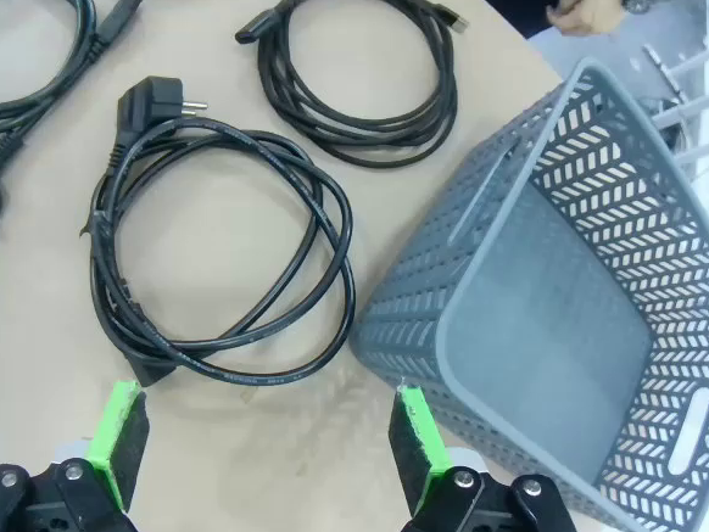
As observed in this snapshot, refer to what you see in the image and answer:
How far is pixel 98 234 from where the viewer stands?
210 millimetres

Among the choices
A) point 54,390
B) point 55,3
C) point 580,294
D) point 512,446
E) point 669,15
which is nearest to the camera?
point 512,446

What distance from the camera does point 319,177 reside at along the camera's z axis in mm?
275

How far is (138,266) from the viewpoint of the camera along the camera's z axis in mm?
239

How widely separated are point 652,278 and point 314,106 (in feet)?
1.045

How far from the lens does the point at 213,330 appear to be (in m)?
0.250

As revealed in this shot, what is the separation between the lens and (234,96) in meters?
0.275

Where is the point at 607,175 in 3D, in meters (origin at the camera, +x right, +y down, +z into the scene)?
(0.188, -0.068, 0.289)

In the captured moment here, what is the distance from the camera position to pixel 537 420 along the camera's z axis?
1.044 ft

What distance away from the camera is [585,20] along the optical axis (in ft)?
1.764

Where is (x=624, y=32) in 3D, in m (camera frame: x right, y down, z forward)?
(1.571, -1.368, 1.985)

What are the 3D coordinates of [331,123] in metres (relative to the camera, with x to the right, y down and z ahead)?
(-0.015, -0.098, 0.295)

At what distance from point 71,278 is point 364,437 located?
0.681 ft

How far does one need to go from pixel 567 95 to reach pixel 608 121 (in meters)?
0.072

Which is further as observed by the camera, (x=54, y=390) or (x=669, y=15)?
(x=669, y=15)

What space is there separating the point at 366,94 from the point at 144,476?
29.7 cm

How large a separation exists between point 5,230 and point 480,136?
352 millimetres

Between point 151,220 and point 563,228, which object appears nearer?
point 151,220

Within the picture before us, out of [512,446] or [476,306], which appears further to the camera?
[476,306]

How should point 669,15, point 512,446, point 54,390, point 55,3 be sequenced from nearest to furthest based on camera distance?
1. point 512,446
2. point 54,390
3. point 55,3
4. point 669,15

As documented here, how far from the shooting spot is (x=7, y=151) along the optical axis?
206mm

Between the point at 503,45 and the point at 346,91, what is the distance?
0.184 metres

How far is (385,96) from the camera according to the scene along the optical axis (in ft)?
1.038
